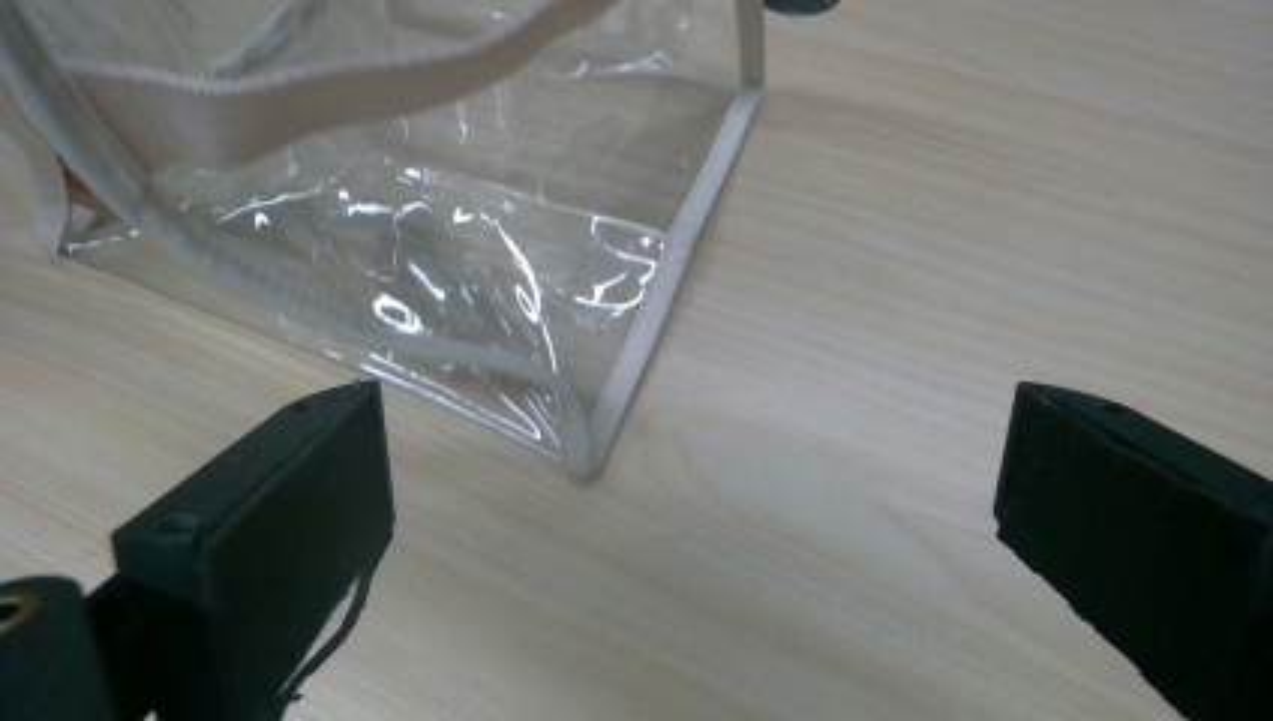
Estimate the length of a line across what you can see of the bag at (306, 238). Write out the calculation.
Real size ≈ 26.9 cm
Edge pixels: (58, 238), (695, 238)
Size in pixels = 695 - 58 = 637 px
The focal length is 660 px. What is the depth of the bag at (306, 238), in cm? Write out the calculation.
Distance from the camera = focal length · real size / size in pixels = 660 · 26.9 / 637 = 27.9 cm
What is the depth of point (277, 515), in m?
0.06
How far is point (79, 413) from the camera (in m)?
0.24
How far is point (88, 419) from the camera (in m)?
0.23
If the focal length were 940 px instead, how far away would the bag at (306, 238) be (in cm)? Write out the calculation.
Distance from the camera = focal length · real size / size in pixels = 940 · 26.9 / 637 = 39.7 cm
